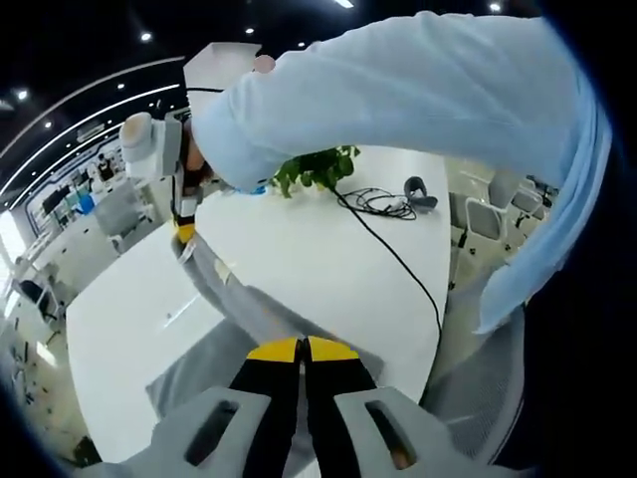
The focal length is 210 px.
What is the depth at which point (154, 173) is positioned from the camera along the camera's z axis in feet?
0.588

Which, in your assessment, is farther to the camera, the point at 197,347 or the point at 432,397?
the point at 197,347

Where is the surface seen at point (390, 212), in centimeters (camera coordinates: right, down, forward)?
(29.2, -11.1, 74.6)

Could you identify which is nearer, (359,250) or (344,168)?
(359,250)

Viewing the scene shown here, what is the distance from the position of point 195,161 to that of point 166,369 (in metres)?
0.442

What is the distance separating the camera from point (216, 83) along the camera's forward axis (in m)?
2.377

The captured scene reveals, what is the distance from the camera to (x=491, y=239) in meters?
1.036

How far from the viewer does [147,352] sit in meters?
0.354

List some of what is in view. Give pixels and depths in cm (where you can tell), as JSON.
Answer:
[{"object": "table", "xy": [299, 249], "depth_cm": 63.3}, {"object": "black cable", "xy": [398, 259]}, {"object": "towel", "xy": [244, 309]}, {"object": "green plant", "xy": [318, 169], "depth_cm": 77.3}, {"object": "light-blue sleeve", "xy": [398, 90]}]

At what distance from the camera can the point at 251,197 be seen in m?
0.982

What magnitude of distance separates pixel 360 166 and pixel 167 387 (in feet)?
4.421

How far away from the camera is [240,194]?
40.91 inches

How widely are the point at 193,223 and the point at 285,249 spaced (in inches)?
15.16

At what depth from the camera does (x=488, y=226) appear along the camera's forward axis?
1.086 m

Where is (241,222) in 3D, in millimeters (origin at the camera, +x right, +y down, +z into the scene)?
(-278, -78, 797)

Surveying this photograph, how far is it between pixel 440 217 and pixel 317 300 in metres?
0.581

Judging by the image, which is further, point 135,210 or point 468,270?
point 135,210

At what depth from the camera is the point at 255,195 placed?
100.2cm
